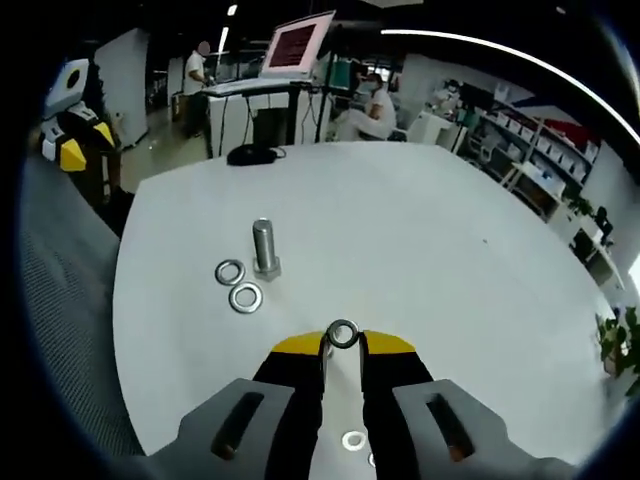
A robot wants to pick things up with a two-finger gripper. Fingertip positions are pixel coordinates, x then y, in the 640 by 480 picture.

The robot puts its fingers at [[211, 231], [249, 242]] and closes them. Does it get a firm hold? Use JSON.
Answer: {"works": false, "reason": "misses"}

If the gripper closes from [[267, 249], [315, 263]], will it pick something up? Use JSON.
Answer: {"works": false, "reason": "finger_hits_object"}

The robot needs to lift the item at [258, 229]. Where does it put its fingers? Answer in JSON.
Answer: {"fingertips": [[242, 243], [287, 254]]}

